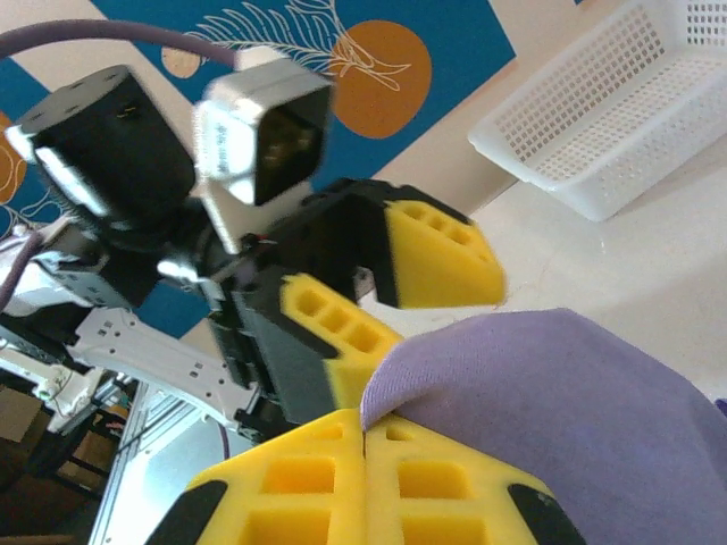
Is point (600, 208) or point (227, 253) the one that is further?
point (600, 208)

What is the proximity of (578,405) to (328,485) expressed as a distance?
0.218 ft

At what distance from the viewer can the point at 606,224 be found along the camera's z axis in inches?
20.67

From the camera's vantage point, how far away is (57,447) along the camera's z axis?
62.99 inches

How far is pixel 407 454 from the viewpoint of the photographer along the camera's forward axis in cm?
7.2

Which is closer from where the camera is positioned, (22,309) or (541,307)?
(22,309)

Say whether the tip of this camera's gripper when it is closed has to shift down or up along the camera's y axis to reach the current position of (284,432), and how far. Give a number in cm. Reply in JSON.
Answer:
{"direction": "down", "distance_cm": 13.3}

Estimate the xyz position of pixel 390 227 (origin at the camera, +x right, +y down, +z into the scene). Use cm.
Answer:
(1.3, -2.1, 20.9)

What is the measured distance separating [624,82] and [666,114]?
0.266m

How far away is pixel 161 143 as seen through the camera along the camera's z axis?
208 millimetres

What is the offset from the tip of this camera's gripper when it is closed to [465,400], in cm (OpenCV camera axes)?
(2.1, -0.6, 0.2)

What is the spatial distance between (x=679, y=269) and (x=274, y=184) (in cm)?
43.5

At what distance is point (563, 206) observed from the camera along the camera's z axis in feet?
1.929

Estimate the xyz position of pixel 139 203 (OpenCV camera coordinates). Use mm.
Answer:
(-105, -32, 209)

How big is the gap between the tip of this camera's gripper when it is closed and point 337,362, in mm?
44

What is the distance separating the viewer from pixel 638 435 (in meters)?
0.109

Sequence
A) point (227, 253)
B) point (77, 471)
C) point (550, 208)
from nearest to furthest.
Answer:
point (227, 253)
point (550, 208)
point (77, 471)

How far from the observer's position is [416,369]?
0.303 ft

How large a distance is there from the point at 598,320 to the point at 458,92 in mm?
406

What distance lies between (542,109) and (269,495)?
0.707 meters

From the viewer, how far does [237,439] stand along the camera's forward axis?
0.691m

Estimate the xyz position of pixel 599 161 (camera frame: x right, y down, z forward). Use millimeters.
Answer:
(239, -111, 446)

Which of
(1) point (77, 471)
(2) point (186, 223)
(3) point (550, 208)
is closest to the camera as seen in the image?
(2) point (186, 223)

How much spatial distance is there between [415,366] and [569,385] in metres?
0.042

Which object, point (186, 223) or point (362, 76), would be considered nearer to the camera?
point (186, 223)

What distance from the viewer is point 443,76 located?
0.664 meters

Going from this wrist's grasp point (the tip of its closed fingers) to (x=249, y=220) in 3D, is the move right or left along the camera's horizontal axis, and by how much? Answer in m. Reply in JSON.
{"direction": "left", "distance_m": 0.050}
